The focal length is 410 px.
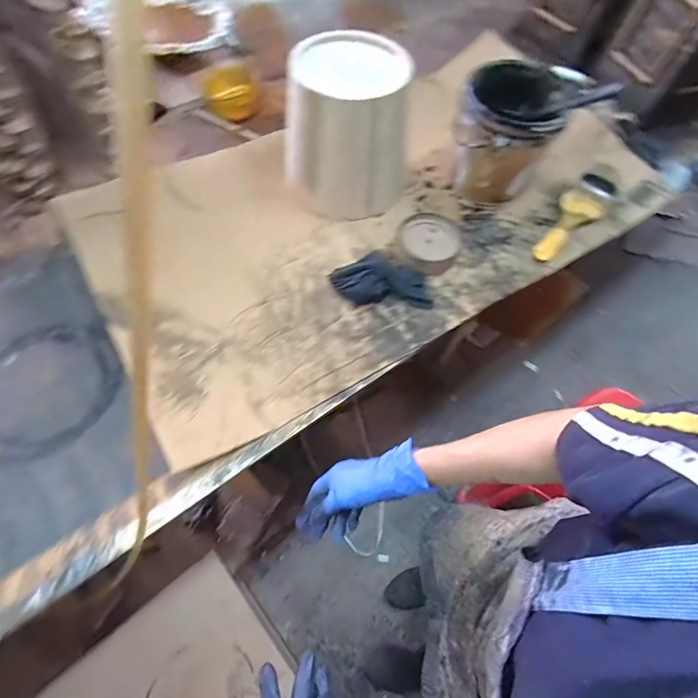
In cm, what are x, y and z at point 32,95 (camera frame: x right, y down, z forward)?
(-57.6, -46.2, 75.4)

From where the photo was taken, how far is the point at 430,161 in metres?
0.907

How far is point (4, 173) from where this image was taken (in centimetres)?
64.4

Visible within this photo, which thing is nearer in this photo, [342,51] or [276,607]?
[342,51]

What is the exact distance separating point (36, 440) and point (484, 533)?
588 mm

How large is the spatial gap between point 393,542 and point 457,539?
61.7cm

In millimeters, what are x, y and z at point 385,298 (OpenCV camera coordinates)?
(58, -80, 659)

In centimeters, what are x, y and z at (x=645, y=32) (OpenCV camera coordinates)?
(63.1, -67.5, 88.3)

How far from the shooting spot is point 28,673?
82.9 centimetres

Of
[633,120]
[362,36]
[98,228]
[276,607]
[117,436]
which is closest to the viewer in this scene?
[117,436]

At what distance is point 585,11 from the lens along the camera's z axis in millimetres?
918

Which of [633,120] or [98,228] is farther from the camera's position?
[633,120]

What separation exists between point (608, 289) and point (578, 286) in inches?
16.89

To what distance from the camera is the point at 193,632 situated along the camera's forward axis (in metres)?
0.696

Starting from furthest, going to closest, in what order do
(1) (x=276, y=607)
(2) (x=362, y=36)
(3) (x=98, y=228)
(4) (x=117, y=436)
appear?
(1) (x=276, y=607) > (3) (x=98, y=228) > (2) (x=362, y=36) > (4) (x=117, y=436)

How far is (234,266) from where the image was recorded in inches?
26.59

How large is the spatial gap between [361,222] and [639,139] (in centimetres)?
59.4

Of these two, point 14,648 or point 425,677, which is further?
point 14,648

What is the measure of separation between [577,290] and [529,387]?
367 millimetres

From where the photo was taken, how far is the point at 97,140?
2.269 feet

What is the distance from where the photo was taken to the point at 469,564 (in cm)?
57.8

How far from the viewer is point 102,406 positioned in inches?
21.71

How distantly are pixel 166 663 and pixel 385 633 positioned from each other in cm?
58.2
